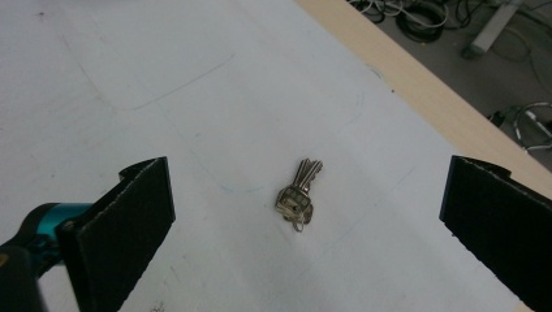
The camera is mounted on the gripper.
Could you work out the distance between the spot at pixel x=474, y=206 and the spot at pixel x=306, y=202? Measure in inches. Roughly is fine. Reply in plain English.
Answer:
The real-world distance between the spot at pixel x=474, y=206 and the spot at pixel x=306, y=202 is approximately 6 inches.
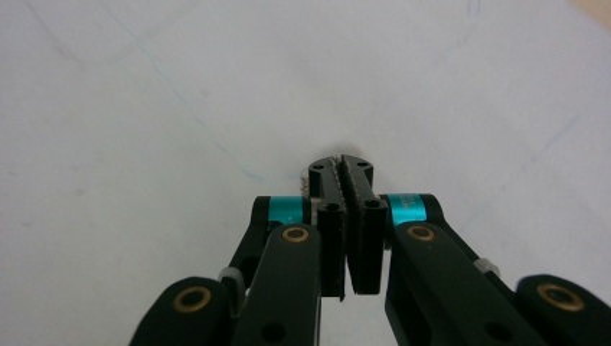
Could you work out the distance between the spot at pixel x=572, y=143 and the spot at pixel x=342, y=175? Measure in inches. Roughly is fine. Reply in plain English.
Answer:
The real-world distance between the spot at pixel x=572, y=143 and the spot at pixel x=342, y=175 is approximately 5 inches.
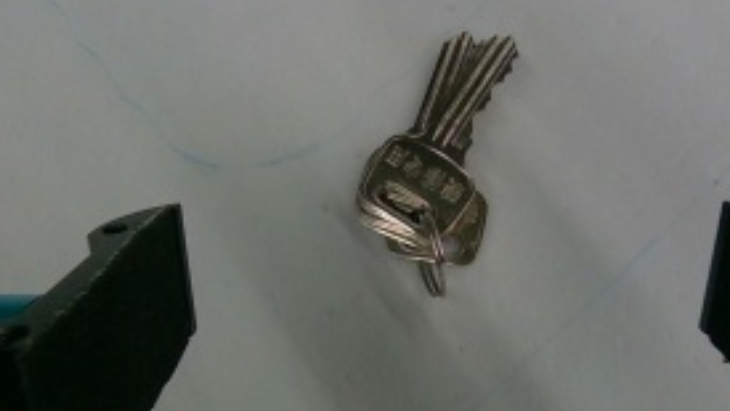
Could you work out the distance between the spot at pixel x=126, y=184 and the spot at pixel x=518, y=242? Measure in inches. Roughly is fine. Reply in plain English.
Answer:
The real-world distance between the spot at pixel x=126, y=184 and the spot at pixel x=518, y=242 is approximately 4 inches.
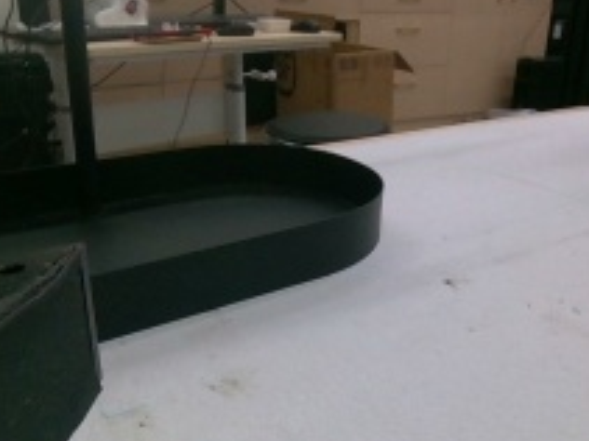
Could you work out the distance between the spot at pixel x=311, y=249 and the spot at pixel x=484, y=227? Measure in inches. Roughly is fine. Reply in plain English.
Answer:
The real-world distance between the spot at pixel x=311, y=249 and the spot at pixel x=484, y=227 is approximately 5 inches.
